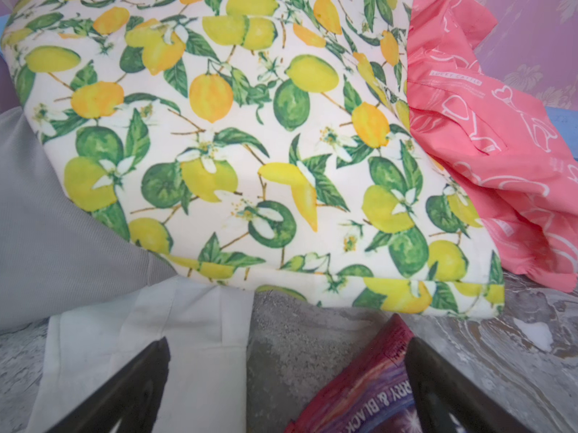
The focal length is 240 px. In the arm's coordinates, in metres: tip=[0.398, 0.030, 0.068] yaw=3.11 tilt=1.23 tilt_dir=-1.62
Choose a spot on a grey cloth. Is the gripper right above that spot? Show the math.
Grey cloth: pixel (33, 260)
Spot straight below the gripper: (281, 386)
Error right in the picture ~ -0.140 m
Error up in the picture ~ 0.049 m
Picture right, in the arm's axes = (cos(yaw), sin(yaw)) = (cos(3.11), sin(3.11)) = (-1.000, 0.032)
Picture up, in the arm's axes = (-sin(yaw), cos(yaw)) = (-0.032, -1.000)
Move = error right * picture right + error up * picture up = -0.140 * (-1.000, 0.032) + 0.049 * (-0.032, -1.000) = (0.138, -0.053) m
New position = tip + move = (0.398, 0.030) + (0.138, -0.053) = (0.536, -0.023) m
Length of the move = sqrt(0.138**2 + (-0.053)**2) = 0.148 m
Lined up (within 0.02 m)? 0.148 >= 0.02, so no
